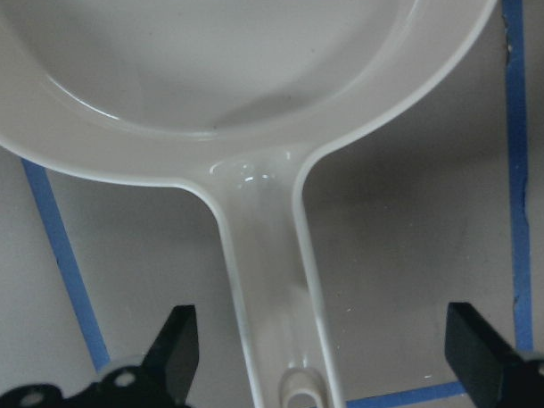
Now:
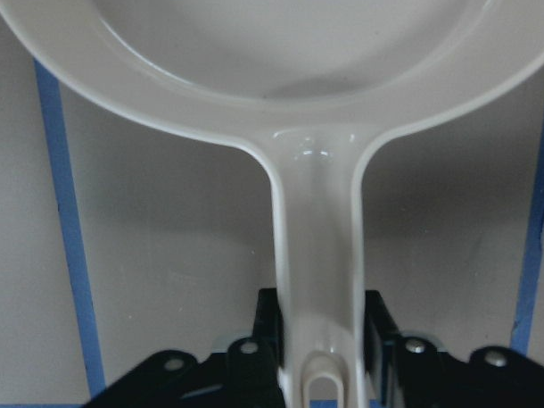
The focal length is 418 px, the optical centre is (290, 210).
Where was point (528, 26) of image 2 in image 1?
[467, 18]
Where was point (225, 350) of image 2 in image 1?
on the gripper
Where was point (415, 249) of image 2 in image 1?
[404, 243]
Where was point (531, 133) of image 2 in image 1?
[496, 113]
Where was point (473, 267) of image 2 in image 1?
[463, 251]
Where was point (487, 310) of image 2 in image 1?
[485, 290]
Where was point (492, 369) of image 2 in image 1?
on the gripper
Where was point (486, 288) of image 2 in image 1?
[480, 269]
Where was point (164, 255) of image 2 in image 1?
[165, 289]
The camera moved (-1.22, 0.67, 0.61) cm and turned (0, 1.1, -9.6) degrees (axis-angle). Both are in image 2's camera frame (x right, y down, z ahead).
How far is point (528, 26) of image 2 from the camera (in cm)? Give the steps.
In image 1: (467, 18)
Lens distortion: small
Without the rotation = (467, 18) rotated by (0, -1.1, 9.6) degrees = (487, 51)
Disparity in x = 487 - 528 = -41 px
Pixels from centre = 487 - 290 = 197 px
Depth = (focal length * move right - pixels from centre * move ahead) / disparity = (418 * (-1.22) - 197 * 0.61) / (-41) = (-509.96 - 120.17) / (-41) = -630.13 / (-41) = 15.4 cm
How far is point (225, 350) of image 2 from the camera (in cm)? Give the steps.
In image 1: it moves with the camera, so can't triangulate
Depth ~ 11.0 cm
